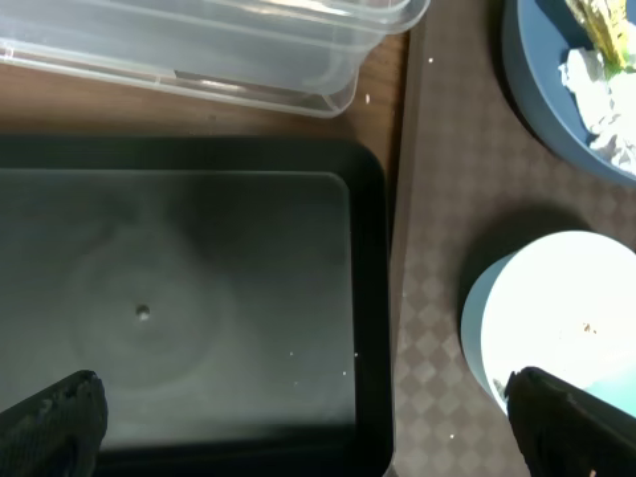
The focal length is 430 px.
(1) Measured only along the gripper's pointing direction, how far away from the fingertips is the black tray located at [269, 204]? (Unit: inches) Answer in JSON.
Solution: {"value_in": 6.8}
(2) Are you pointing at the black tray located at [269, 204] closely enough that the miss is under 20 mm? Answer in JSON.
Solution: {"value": false}
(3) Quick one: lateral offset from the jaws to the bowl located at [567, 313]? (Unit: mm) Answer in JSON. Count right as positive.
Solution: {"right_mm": 164}
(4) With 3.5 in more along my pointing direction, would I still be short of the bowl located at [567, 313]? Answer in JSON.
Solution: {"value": true}
